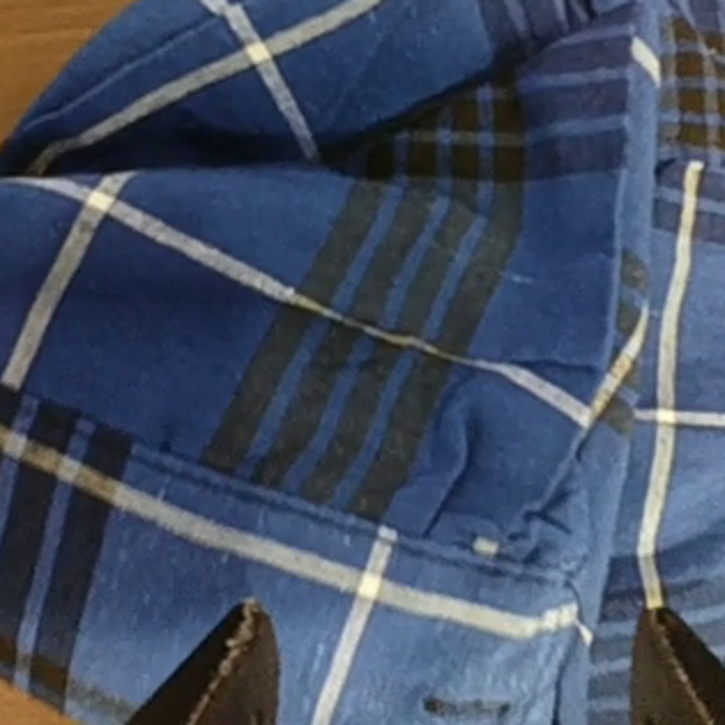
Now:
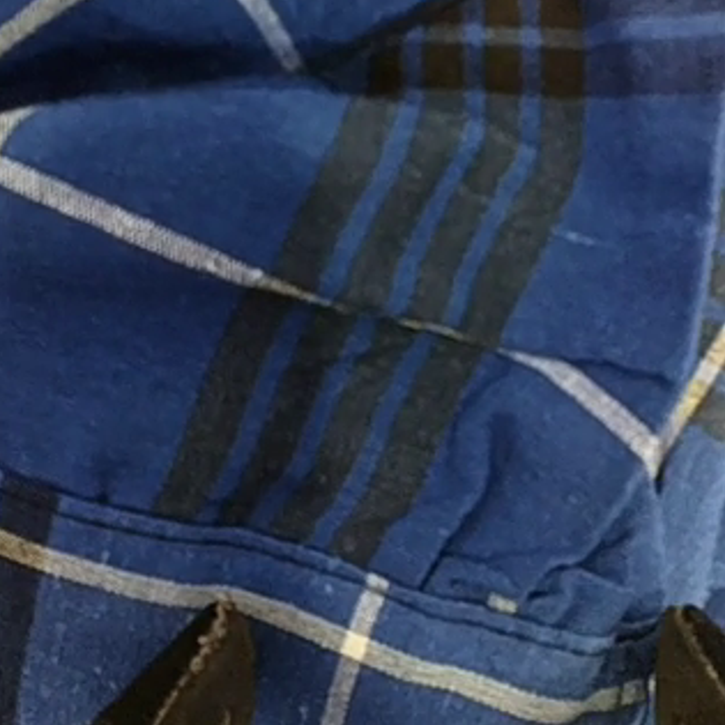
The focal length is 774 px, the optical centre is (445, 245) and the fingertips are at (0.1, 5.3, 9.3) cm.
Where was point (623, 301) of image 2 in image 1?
[557, 319]
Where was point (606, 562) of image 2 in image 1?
[556, 514]
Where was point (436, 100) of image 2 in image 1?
[416, 183]
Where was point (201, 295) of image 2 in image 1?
[249, 307]
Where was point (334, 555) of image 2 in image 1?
[351, 514]
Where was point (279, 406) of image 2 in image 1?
[304, 391]
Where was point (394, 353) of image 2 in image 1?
[388, 361]
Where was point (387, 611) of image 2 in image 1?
[395, 556]
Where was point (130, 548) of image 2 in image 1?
[182, 490]
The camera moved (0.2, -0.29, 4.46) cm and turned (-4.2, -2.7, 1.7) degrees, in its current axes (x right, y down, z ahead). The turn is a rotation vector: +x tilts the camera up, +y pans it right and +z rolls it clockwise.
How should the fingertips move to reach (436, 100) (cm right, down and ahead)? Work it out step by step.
Same point in image 1: (416, 183)
Lens distortion: small
Corrected for the turn = (416, 183) rotated by (4.2, 2.7, -1.7) degrees = (450, 126)
Parallax in y = 126 − 100 = 26 px
Pixels from centre = 126 − 245 = -119 px
Depth = (focal length × move down − pixels from centre × move ahead) ÷ parallax = (774 × (-0.29) − (-119) × 4.46) ÷ 26 = (-224.46 − (-530.74)) ÷ 26 = 306.28 ÷ 26 = 11.8 cm
Right of the camera = (x − centre x) × depth ÷ focal length = (436 − 445) × 11.8 ÷ 774 = -0.1 cm
Down from the camera = (y − centre y) × depth ÷ focal length = (100 − 245) × 11.8 ÷ 774 = -2.2 cm
Offset = (right, down, depth) − fingertips = (-0.1, -2.2, 11.8) − (0.1, 5.3, 9.3) = (-0.2, -7.5, 2.5) cm
If I closed now, would that point be between the fingertips? no
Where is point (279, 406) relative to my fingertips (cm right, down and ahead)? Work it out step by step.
Same point in image 1: (304, 391)
Lens distortion: small
Corrected for the turn = (304, 391) rotated by (4.2, 2.7, -1.7) degrees = (346, 336)
Parallax in y = 336 − 406 = -70 px
Pixels from centre = 336 − 245 = 91 px
Depth = (focal length × move down − pixels from centre × move ahead) ÷ parallax = (774 × (-0.29) − 91 × 4.46) ÷ (-70) = (-224.46 − 405.86) ÷ (-70) = -630.32 ÷ (-70) = 9.0 cm
Right of the camera = (x − centre x) × depth ÷ focal length = (279 − 445) × 9.0 ÷ 774 = -1.9 cm
Down from the camera = (y − centre y) × depth ÷ focal length = (406 − 245) × 9.0 ÷ 774 = 1.9 cm
Offset = (right, down, depth) − fingertips = (-1.9, 1.9, 9.0) − (0.1, 5.3, 9.3) = (-2.0, -3.4, -0.3) cm
If I closed now, would that point be between the fingertips? no
